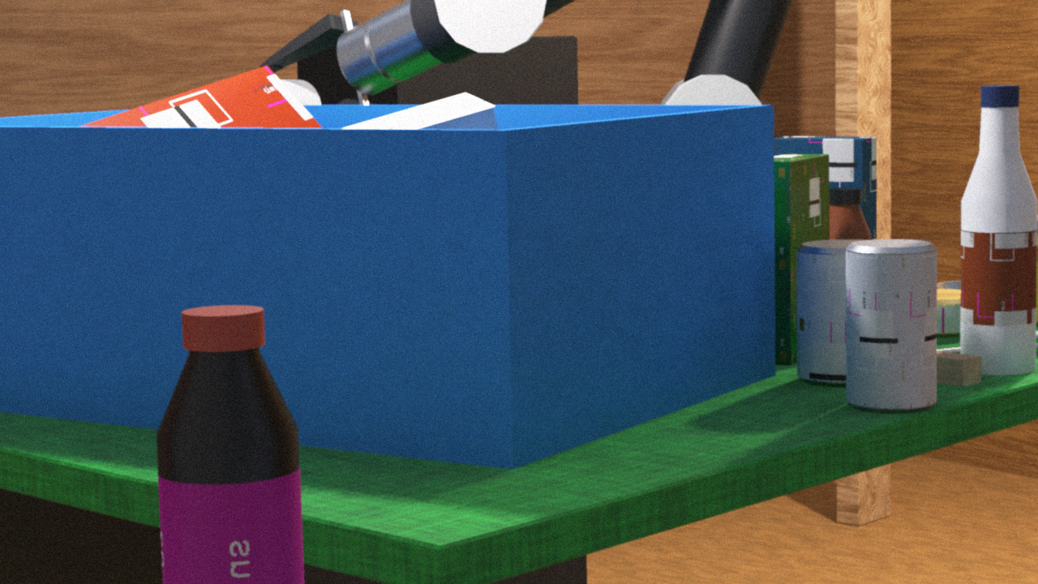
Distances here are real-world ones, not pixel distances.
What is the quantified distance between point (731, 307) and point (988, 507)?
3.76 meters

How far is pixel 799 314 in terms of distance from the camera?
1616 millimetres

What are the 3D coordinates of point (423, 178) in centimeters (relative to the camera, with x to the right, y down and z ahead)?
(-6.2, -7.5, 133.4)

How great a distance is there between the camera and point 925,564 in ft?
15.16

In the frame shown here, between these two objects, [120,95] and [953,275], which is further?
[953,275]

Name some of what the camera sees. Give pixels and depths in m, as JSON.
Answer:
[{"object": "bottle", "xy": [999, 244], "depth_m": 1.624}]

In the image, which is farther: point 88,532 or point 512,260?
point 88,532

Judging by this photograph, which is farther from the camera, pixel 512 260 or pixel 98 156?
pixel 98 156

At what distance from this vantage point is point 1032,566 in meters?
4.59

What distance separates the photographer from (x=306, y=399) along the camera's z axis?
55.46 inches

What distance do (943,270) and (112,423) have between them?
4414 mm

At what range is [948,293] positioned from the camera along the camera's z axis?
1877mm

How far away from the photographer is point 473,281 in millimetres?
1323

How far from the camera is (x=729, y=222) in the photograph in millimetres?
1574

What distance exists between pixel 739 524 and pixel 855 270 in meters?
3.62

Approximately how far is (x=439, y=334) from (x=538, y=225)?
0.10m

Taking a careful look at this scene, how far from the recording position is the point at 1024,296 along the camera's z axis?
163.3cm

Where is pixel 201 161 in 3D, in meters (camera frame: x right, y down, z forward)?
(-0.224, -0.092, 1.434)
